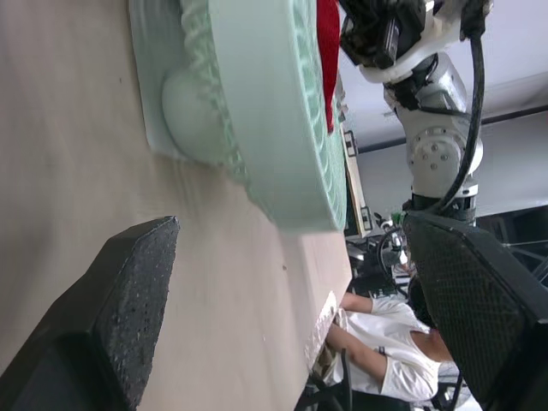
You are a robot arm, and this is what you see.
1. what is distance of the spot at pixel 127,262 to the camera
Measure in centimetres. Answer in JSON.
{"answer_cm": 7}
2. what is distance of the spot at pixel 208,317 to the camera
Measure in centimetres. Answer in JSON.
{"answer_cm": 20}
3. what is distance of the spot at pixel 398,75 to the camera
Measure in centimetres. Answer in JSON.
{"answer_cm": 25}
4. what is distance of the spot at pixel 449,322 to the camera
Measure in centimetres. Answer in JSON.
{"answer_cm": 8}
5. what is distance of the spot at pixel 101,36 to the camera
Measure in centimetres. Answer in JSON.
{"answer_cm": 15}
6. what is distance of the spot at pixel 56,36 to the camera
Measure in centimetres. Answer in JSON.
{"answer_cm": 13}
